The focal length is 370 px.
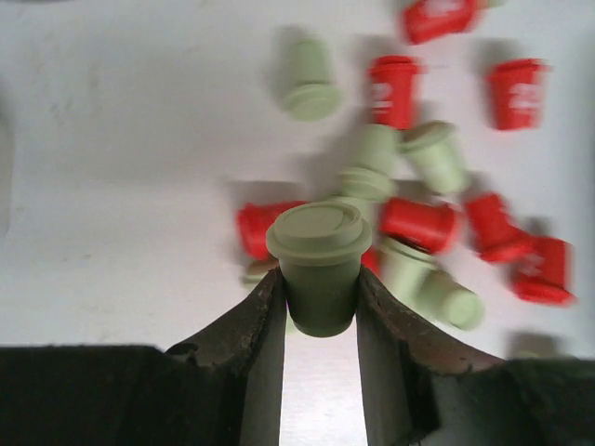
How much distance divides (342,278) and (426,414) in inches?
2.51

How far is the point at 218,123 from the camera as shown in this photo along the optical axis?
0.239 meters

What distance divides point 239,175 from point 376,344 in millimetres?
169

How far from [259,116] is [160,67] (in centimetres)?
7.1

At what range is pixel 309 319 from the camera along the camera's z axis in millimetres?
128

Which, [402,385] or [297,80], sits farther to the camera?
[297,80]

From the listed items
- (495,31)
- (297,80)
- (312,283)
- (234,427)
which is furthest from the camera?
(495,31)

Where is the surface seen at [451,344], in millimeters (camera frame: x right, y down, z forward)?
(32, 25, 76)

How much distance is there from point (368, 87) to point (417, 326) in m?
0.204

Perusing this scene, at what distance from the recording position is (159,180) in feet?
0.772

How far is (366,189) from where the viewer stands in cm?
22.3

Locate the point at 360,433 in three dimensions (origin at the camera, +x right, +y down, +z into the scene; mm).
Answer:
(43, 146, 252)

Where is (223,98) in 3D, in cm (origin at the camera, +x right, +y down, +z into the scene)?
(-4.9, -8.4, 24.0)

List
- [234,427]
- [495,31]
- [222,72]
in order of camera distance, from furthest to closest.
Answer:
1. [495,31]
2. [222,72]
3. [234,427]

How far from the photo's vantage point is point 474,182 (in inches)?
10.28

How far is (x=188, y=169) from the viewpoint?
0.237 meters

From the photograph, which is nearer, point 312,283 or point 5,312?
point 312,283

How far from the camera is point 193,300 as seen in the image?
23.8 cm

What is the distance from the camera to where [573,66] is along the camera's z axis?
0.271 meters

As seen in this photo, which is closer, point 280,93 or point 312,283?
point 312,283

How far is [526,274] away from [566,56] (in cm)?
16.8

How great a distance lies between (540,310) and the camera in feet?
0.878

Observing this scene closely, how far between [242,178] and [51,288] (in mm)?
139
